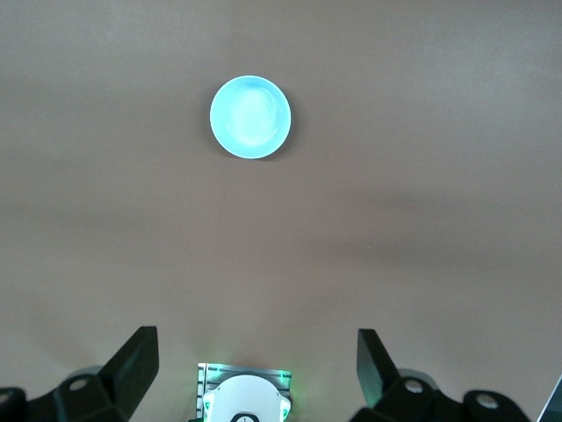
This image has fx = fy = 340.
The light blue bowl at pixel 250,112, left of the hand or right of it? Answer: Left, as far as I can tell.
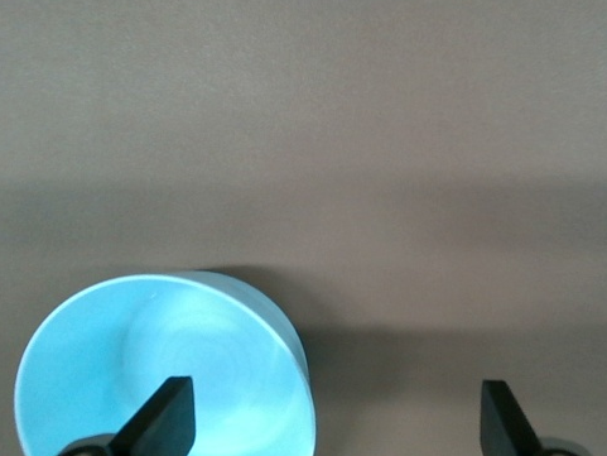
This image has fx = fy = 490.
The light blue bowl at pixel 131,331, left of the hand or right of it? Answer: Left, as far as I can tell.
